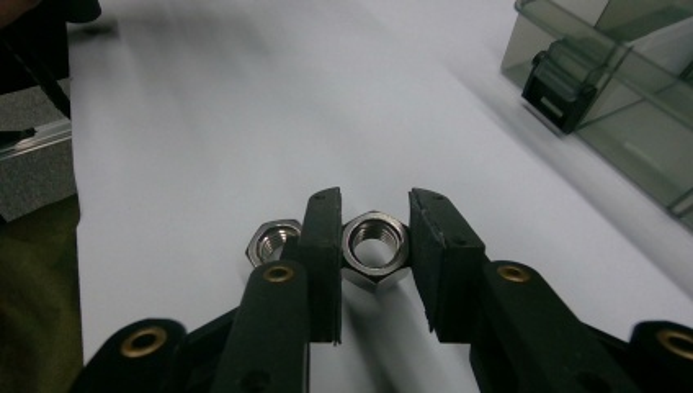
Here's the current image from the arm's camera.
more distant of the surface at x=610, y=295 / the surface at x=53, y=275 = surface at x=53, y=275
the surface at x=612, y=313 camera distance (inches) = 4.4
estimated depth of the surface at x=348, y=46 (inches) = 7.8
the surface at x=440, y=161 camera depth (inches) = 5.9
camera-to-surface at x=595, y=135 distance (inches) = 5.6
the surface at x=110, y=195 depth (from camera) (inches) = 5.7
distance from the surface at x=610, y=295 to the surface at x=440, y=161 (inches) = 2.9
